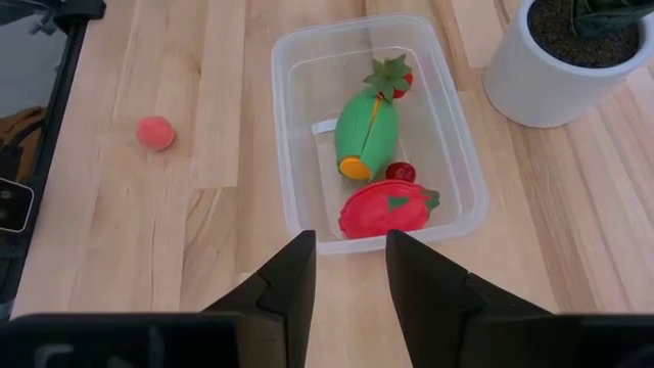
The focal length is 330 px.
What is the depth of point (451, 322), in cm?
6.5
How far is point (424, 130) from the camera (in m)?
0.265
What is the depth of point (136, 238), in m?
0.292
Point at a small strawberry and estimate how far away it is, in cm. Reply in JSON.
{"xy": [389, 81], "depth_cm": 26.7}
